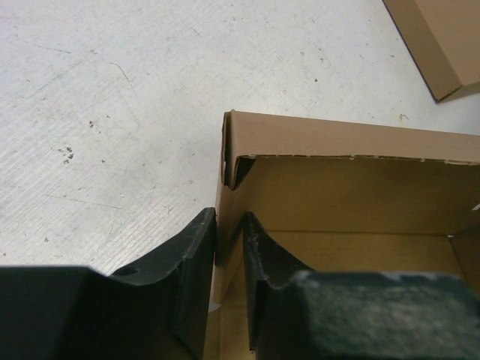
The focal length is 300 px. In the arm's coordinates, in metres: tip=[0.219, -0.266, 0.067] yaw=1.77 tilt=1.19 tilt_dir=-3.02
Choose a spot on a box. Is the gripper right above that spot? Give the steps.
Box: at (439, 30)
Where the gripper would land: (228, 217)
Offset right in the image ≈ 0.183 m
Offset up in the image ≈ 0.175 m
Image right, in the arm's axes = (cos(yaw), sin(yaw)) = (cos(1.77), sin(1.77)) = (-0.198, 0.980)
Image up, in the arm's axes = (-sin(yaw), cos(yaw)) = (-0.980, -0.198)
Move = offset right × image right + offset up × image up = 0.183 × (-0.198, 0.980) + 0.175 × (-0.980, -0.198) = (-0.208, 0.145) m
New position = tip + move = (0.219, -0.266) + (-0.208, 0.145) = (0.011, -0.121) m
Distance to move = √((-0.208)² + 0.145²) = 0.254 m
Lined up (within 0.02 m)? 0.254 ≥ 0.02, so no
